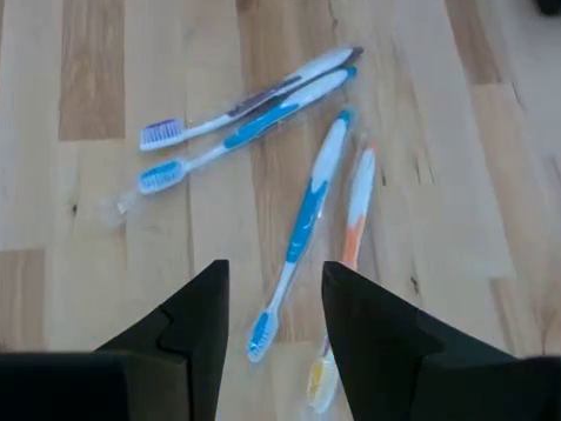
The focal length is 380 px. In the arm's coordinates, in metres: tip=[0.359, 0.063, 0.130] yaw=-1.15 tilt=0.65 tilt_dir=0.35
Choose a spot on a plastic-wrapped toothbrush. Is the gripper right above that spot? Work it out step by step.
Plastic-wrapped toothbrush: at (325, 373)
Spot straight below the gripper: (243, 301)
Error right in the image ≈ 0.051 m
Error up in the image ≈ -0.043 m
Image right, in the arm's axes = (cos(yaw), sin(yaw)) = (cos(-1.15), sin(-1.15)) = (0.408, -0.913)
Image up, in the arm's axes = (-sin(yaw), cos(yaw)) = (0.913, 0.408)
Move = error right · image right + error up · image up = 0.051 · (0.408, -0.913) + (-0.043) · (0.913, 0.408) = (-0.018, -0.064) m
Target = tip + move = (0.359, 0.063) + (-0.018, -0.064) = (0.341, -0.001) m
Length of the move = √((-0.018)² + (-0.064)²) = 0.066 m
Lined up (within 0.02 m)? 0.066 ≥ 0.02, so no
